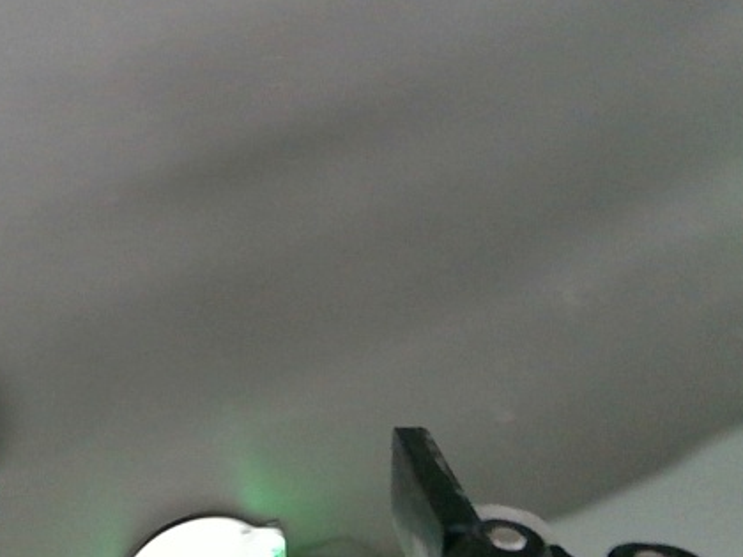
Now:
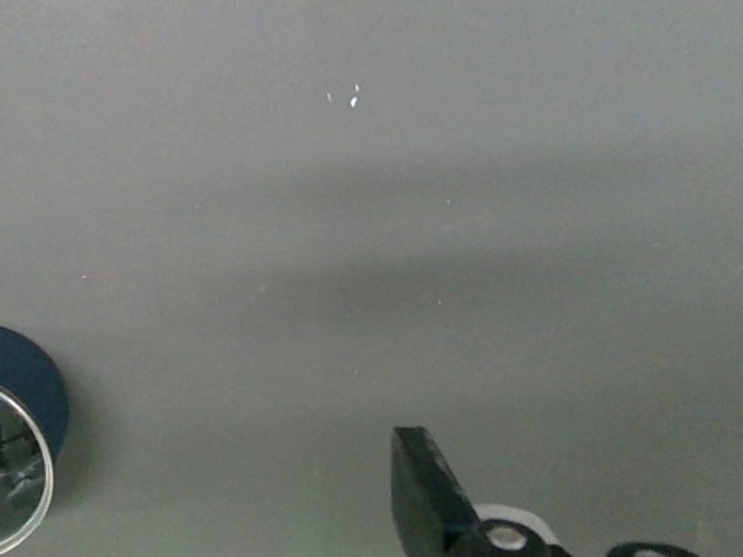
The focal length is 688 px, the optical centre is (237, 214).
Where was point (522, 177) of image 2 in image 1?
[338, 11]
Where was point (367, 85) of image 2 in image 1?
out of view
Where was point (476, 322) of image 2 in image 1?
[332, 169]
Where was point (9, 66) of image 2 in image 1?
out of view
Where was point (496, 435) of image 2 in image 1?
[377, 270]
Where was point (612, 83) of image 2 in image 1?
out of view
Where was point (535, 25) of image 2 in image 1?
out of view
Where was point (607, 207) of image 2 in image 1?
[425, 21]
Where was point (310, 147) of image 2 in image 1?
[114, 35]
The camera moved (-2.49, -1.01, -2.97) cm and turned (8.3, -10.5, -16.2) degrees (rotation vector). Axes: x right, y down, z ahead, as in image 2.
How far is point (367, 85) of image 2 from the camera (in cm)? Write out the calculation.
In image 1: out of view, so can't triangulate
Depth by eye ≈ 51.5 cm
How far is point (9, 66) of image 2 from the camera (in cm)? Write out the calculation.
In image 1: out of view, so can't triangulate
Depth by eye ≈ 50.6 cm
